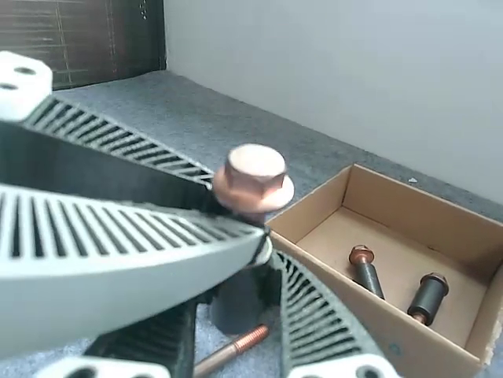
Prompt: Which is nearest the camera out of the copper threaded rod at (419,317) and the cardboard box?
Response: The copper threaded rod

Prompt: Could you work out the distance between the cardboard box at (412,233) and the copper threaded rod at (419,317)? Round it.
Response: Around 11 centimetres

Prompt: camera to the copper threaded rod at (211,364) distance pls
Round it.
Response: Around 21 centimetres

